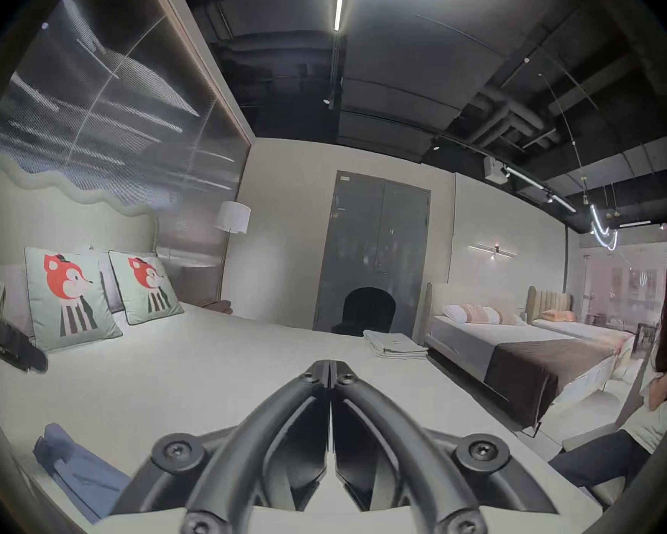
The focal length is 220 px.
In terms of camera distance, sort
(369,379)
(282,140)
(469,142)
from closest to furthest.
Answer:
1. (369,379)
2. (469,142)
3. (282,140)

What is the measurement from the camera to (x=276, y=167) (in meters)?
2.91

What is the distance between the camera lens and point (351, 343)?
46.71 inches

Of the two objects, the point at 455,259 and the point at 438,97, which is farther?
the point at 455,259

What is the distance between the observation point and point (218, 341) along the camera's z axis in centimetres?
86.1

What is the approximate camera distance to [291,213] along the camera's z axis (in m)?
2.90

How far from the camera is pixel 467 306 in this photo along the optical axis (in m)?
2.50

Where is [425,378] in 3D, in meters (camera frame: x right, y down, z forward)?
(0.387, 0.470, 0.788)

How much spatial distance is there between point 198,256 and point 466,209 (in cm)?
382.5

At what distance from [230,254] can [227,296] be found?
1.938ft

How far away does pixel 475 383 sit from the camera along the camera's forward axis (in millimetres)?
1587

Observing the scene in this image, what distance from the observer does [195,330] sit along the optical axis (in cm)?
90.2

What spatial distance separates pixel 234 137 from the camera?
2.36m

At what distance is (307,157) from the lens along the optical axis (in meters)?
2.93

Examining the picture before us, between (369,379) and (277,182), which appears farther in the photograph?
(277,182)

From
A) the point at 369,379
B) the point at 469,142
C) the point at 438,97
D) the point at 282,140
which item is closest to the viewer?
the point at 369,379

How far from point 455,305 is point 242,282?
2.91 m

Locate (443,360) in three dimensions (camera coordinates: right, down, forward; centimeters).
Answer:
(132.2, 111.7, 225.4)

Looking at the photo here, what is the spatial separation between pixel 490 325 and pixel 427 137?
2.55 metres

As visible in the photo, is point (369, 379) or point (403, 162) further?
point (403, 162)

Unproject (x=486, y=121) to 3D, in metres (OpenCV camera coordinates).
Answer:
(2.285, -2.190, 2.258)

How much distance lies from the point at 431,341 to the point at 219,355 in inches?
102.45

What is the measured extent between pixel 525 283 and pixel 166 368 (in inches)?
189.11
